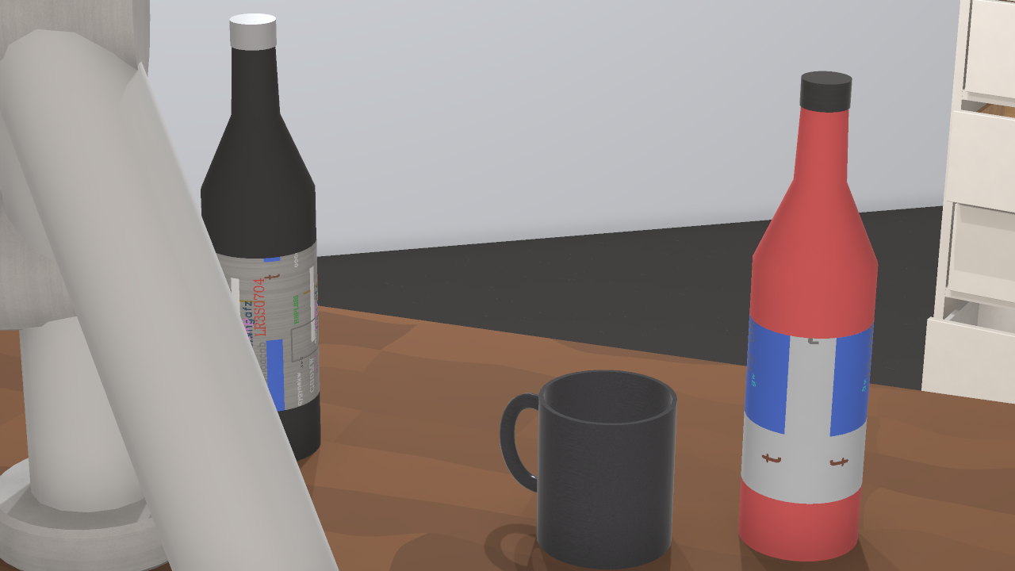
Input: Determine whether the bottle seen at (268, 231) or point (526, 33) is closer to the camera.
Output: bottle seen at (268, 231)
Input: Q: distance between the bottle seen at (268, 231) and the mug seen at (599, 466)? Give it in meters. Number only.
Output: 0.28
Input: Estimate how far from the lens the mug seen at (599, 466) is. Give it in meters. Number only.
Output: 1.33
